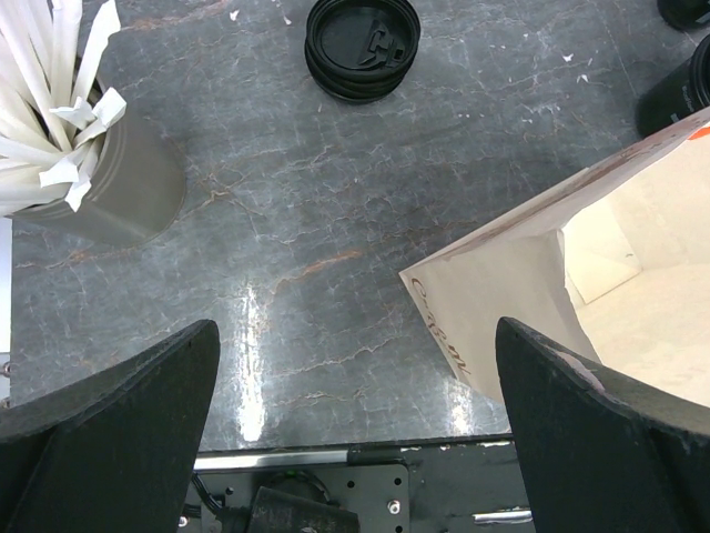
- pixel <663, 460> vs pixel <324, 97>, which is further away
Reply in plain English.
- That would be pixel <324, 97>.
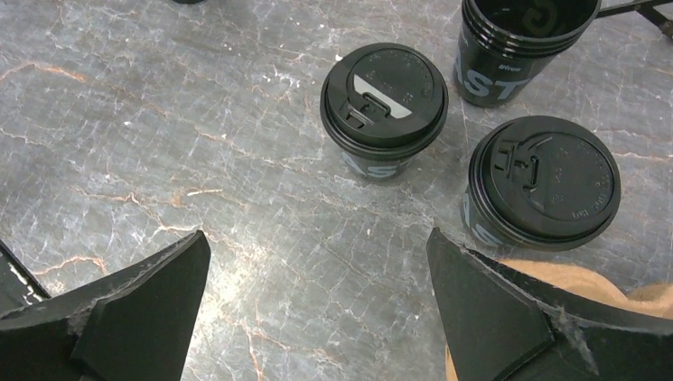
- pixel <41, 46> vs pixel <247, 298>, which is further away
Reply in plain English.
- That would be pixel <41, 46>.
